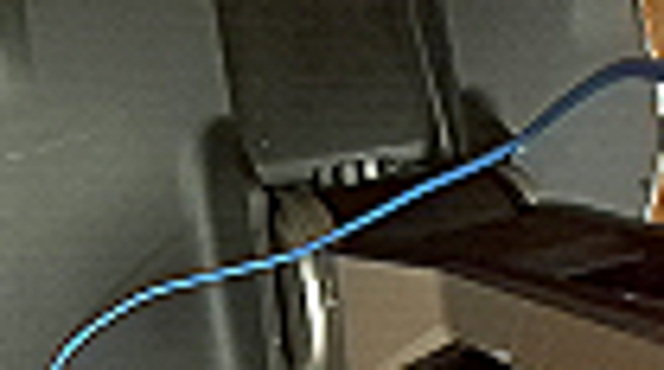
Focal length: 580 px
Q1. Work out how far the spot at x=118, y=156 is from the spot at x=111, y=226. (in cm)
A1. 4.5 centimeters.

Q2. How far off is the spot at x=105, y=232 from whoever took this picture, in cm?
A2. 36.5 centimeters.

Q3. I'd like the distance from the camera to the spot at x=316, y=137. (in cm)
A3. 44.6 centimeters.

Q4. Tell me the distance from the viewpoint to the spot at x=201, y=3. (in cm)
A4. 39.7 centimeters.

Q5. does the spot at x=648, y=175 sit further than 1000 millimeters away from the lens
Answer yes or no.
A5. No.

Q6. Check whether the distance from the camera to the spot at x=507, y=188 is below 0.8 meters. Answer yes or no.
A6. Yes.

